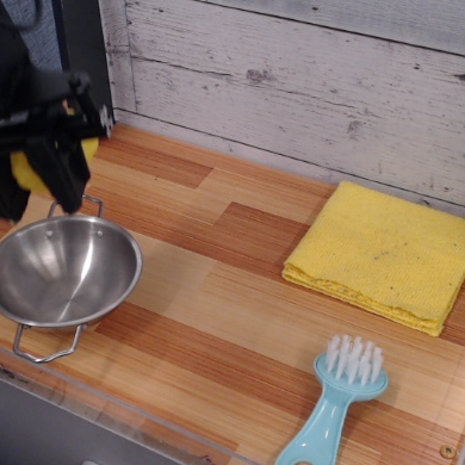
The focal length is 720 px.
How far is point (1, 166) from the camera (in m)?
0.360
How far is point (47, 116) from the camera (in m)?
0.320
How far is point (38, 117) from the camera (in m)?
0.321
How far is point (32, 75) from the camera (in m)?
0.323
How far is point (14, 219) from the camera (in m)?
0.366
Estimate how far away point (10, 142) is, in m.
0.333
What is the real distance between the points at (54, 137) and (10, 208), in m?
0.058
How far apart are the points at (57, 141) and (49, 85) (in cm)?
2.5
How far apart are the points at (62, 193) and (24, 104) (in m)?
0.049
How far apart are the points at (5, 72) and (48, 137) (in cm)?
3.4
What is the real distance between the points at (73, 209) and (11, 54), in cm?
7.6
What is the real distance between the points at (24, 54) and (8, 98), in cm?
3.0
